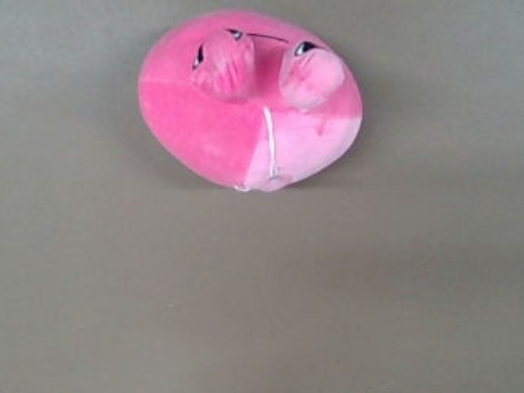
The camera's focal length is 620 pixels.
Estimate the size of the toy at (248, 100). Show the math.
Real size ≈ 18.7 cm
Opposite edges: (150, 51), (347, 150)
Apparent size = √((347 − 150)² + (150 − 51)²) = 220 px
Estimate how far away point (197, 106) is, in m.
0.487
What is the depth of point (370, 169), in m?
0.613
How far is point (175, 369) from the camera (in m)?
0.656
